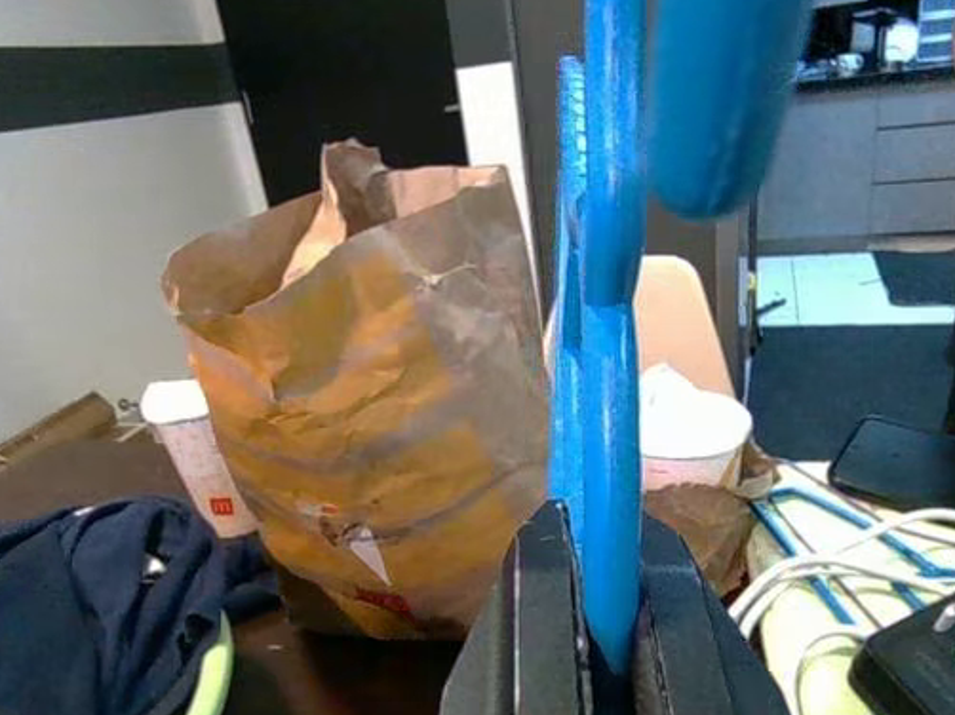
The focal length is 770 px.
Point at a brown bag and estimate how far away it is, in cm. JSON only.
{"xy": [362, 328], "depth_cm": 35.8}
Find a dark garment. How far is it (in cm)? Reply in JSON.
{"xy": [71, 618], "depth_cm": 37.8}
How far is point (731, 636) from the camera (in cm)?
7.7
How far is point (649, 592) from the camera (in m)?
0.08
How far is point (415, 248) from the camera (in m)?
0.38
